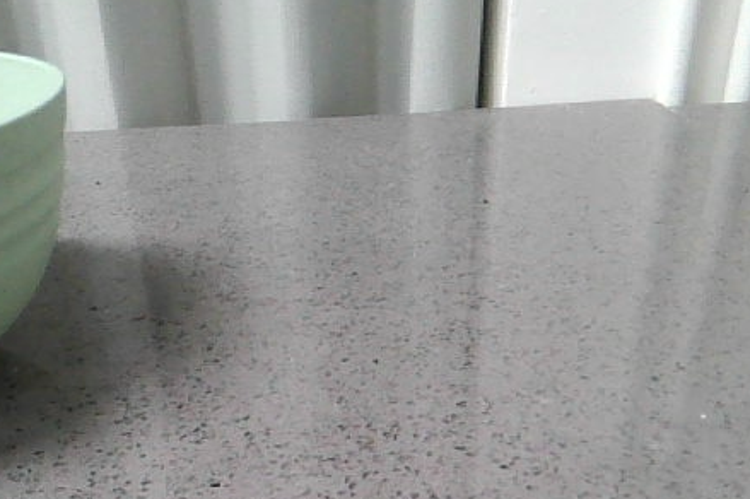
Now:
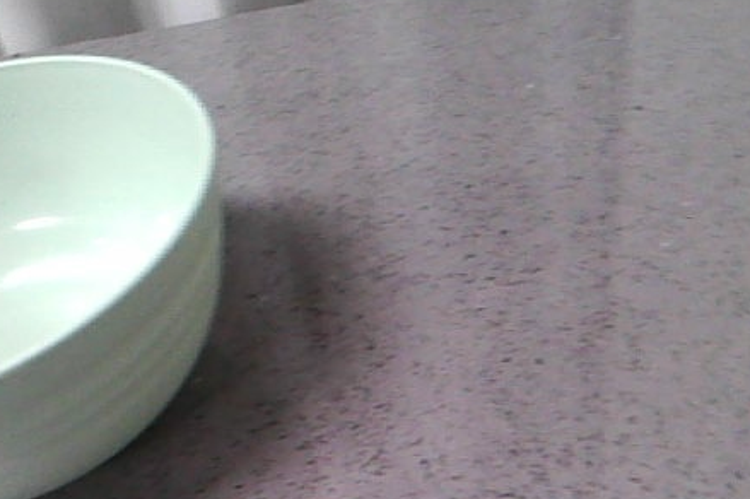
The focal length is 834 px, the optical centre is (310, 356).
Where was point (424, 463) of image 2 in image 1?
[248, 435]
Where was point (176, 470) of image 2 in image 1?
out of view
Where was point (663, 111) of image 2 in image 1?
[507, 204]
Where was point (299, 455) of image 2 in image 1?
[114, 428]
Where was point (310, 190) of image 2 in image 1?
[171, 240]
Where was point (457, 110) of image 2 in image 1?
[322, 195]
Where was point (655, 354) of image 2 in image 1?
[488, 359]
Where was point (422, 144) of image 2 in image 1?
[287, 215]
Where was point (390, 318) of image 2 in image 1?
[233, 329]
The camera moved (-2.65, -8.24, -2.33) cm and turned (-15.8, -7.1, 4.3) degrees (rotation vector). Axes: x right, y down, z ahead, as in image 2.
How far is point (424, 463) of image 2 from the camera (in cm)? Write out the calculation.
Match in image 1: (248, 435)
Lens distortion: small
Without the rotation = (248, 435) rotated by (15.8, 7.1, -4.3) degrees = (349, 204)
Shift in y = 204 - 463 = -259 px
Pixels from centre = 204 - 356 = -152 px
Depth = (focal length * move down - pixels from centre * move ahead) / shift = (834 * (-8.24) - (-152) * (-2.33)) / (-259) = (-6872.16 - 354.16) / (-259) = -7226.32 / (-259) = 27.9 cm
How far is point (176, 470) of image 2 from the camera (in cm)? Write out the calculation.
Match in image 1: out of view, so can't triangulate
Estimated depth: about 29.6 cm
